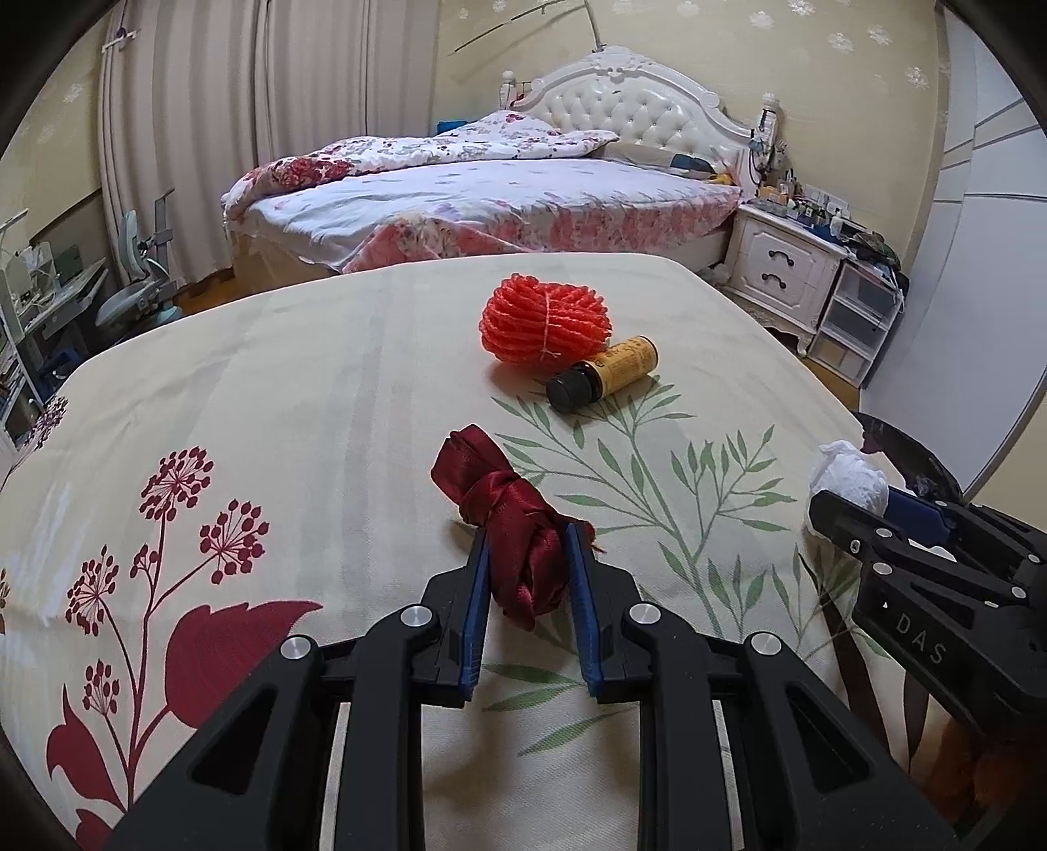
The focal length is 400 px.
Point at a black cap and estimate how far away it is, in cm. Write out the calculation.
Pixel: (568, 391)
Edges: (548, 401), (590, 381)
Size in the image = √((590 - 548)² + (401 - 381)²) = 47 px
True size ≈ 2.3 cm
Distance = focal length × true size / size in the image = 400 × 2.3 / 47 = 19.6 cm
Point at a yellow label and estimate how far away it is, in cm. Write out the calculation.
Pixel: (627, 361)
Edges: (614, 345), (634, 381)
Size in the image = √((634 - 614)² + (381 - 345)²) = 41 px
True size ≈ 2.3 cm
Distance = focal length × true size / size in the image = 400 × 2.3 / 41 = 22.4 cm
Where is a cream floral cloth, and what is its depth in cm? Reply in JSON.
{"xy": [223, 486], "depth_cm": 16.0}
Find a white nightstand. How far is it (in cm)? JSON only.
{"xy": [783, 270], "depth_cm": 140.5}
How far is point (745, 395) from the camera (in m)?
0.231
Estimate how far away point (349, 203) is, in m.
0.644
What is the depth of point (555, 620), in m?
0.131
